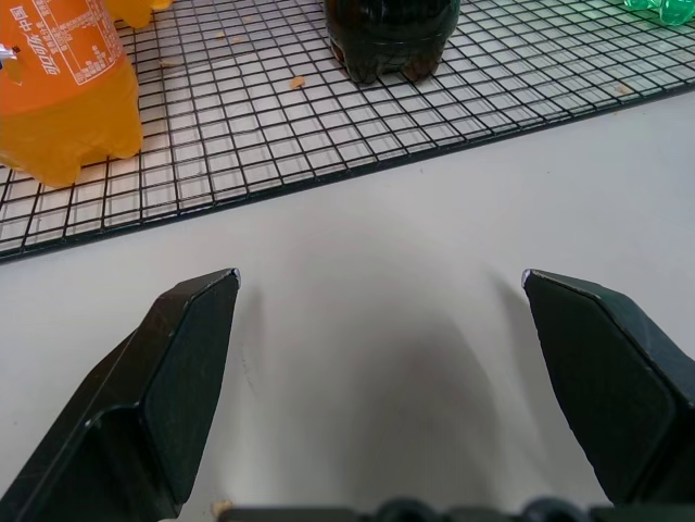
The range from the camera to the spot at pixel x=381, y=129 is 19 cm.
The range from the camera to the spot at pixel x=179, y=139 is 20 cm.
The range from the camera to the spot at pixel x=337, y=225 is 16 cm.
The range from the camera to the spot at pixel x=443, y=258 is 14 cm.
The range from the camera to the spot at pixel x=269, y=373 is 12 cm.
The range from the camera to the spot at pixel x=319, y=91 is 21 cm.
